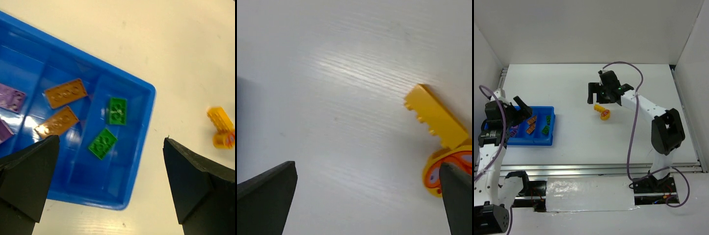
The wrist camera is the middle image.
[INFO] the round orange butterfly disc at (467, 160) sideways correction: 85 millimeters right
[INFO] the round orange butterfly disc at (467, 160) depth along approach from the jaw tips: 43 millimeters
